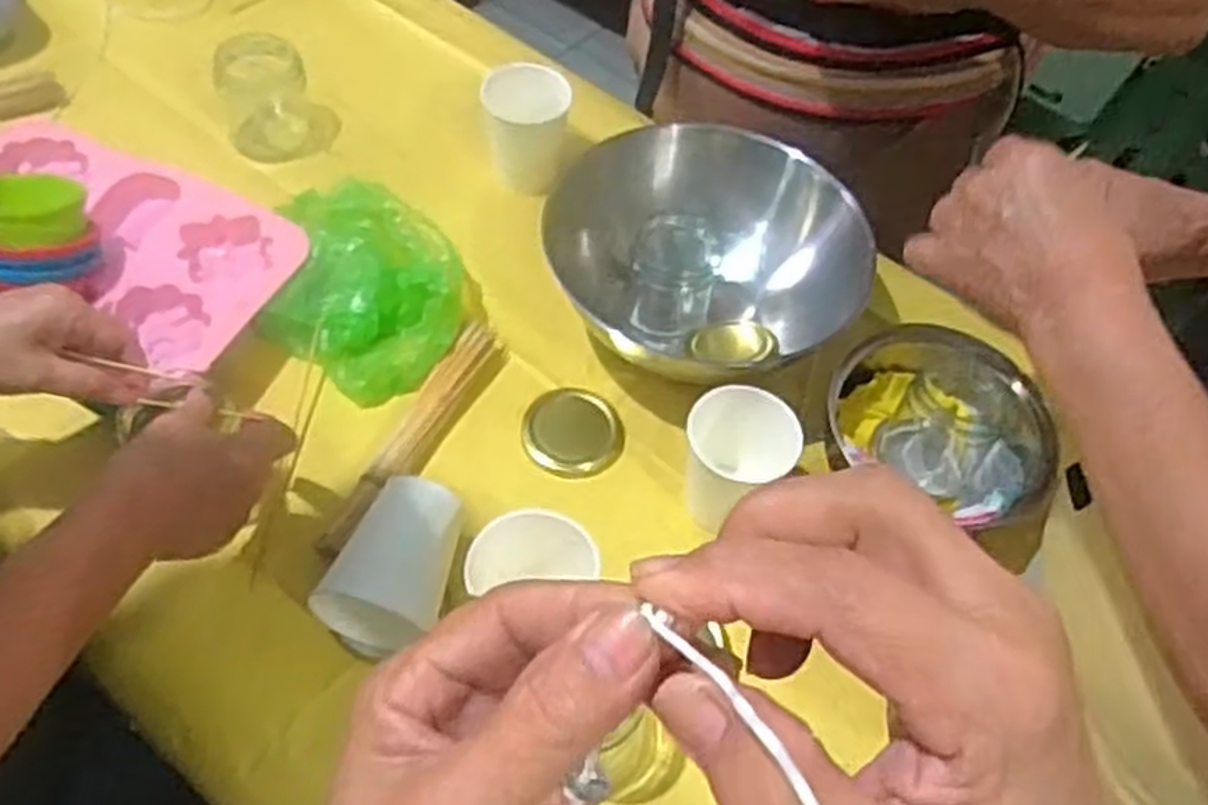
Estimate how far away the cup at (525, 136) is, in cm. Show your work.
Opposite edges: (527, 62), (527, 195)
Actual span ≈ 10.6 cm
Span in the image = 195 − 62 = 133 px
Focal length ≈ 1000 px
Distance from the camera = focal length × actual span / span in the image = 1000 × 10.6 / 133 = 79.7 cm
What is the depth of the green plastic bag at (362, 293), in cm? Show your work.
Opposite edges: (279, 210), (454, 342)
Actual span ≈ 15.9 cm
Span in the image = √((454 − 279)² + (342 − 210)²) = 219 px
Distance from the camera = focal length × actual span / span in the image = 1000 × 15.9 / 219 = 72.6 cm
